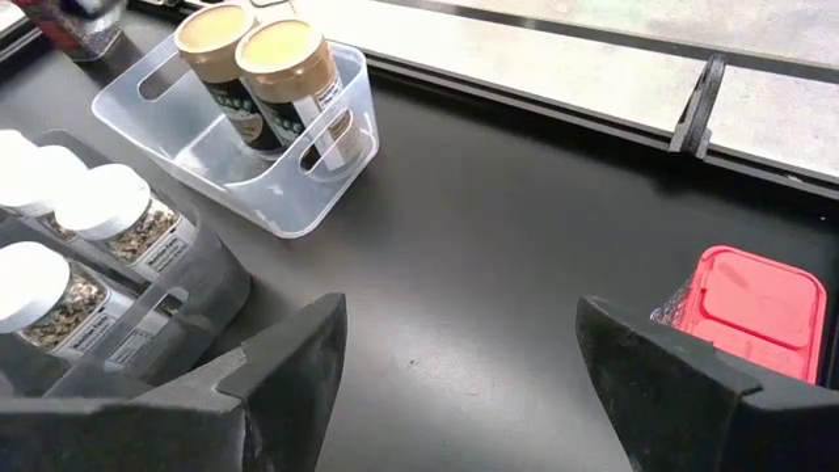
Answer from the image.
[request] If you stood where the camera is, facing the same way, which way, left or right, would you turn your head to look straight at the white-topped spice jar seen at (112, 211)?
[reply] left
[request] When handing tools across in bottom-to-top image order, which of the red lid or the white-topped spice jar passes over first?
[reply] the red lid
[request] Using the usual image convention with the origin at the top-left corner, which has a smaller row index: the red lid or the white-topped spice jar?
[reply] the white-topped spice jar
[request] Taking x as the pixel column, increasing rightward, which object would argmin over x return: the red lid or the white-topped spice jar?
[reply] the white-topped spice jar
